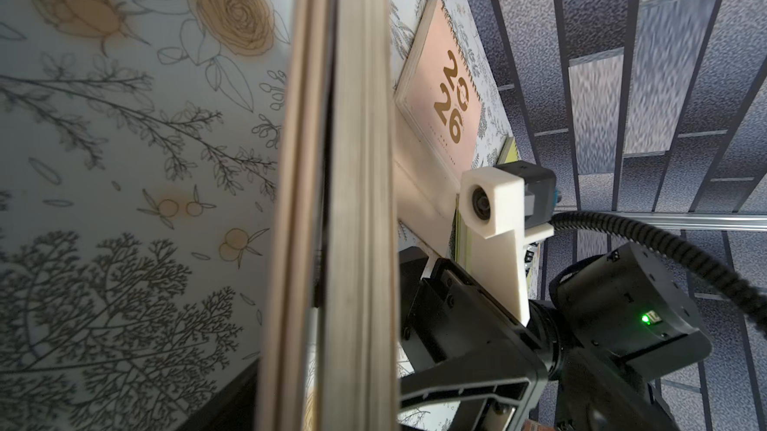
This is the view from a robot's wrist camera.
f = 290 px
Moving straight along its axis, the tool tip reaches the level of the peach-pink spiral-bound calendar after 24.6 cm.
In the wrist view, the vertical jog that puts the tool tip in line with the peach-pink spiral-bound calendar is 3.6 cm up.
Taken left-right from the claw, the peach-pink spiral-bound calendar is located 1.8 cm right.
